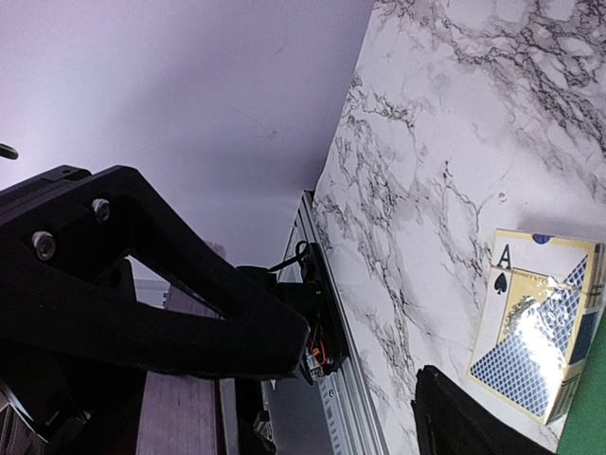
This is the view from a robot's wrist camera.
Prompt: Give the depth of point (143, 68) relative to the camera.
Response: Around 40.3cm

Prompt: Point (263, 375) and point (143, 68): distance?
Response: Around 47.9cm

Prompt: Please tell me the depth of point (80, 25) as seen from the camera.
Response: Around 33.2cm

